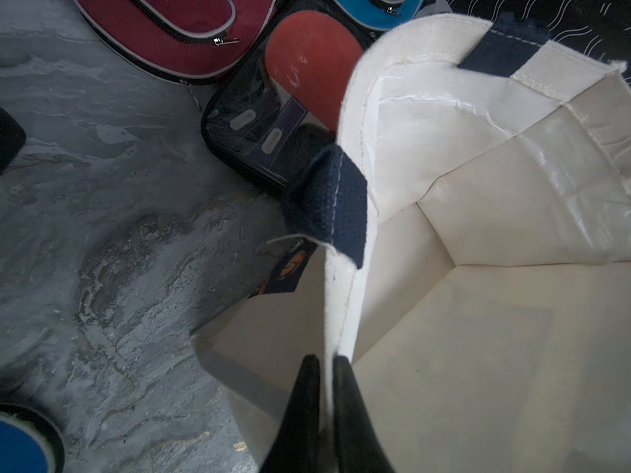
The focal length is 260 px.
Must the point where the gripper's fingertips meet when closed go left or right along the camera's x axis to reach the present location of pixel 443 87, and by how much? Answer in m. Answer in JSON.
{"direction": "right", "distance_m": 0.071}

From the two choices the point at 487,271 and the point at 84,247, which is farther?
the point at 487,271

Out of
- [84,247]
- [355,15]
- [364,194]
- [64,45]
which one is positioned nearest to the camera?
[364,194]

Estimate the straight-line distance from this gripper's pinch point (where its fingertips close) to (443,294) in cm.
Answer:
27.0

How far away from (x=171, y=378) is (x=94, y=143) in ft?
0.75

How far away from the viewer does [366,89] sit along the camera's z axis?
0.364 ft

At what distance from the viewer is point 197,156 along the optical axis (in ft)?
0.99

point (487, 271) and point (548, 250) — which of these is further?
point (487, 271)

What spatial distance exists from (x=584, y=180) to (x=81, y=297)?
0.42m

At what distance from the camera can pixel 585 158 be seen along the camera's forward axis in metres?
0.17

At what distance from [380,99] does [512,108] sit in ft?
0.32

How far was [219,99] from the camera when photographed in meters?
0.29

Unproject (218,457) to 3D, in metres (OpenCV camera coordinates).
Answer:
(-0.089, 0.192, 0.259)

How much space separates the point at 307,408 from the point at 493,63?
0.18 metres

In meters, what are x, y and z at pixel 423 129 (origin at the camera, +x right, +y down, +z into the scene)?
(0.078, -0.072, 0.183)

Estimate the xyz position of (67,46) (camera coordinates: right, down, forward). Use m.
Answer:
(-0.257, -0.186, 0.283)

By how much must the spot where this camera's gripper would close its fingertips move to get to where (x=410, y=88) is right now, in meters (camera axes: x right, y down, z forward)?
(0.049, -0.127, 0.050)

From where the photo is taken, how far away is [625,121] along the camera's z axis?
15.1 cm

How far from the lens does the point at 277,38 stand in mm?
325

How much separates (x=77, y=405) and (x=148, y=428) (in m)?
0.06

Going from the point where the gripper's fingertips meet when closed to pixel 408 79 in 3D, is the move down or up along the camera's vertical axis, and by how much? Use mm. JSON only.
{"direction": "up", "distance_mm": 128}

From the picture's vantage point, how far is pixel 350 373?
82 mm

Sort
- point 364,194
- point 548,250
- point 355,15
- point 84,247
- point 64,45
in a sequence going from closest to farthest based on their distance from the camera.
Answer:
point 364,194, point 548,250, point 84,247, point 64,45, point 355,15

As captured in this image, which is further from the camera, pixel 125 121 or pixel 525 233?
pixel 125 121

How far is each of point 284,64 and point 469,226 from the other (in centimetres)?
29.0

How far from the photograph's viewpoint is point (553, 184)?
0.20 meters

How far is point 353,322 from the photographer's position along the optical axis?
0.09 meters
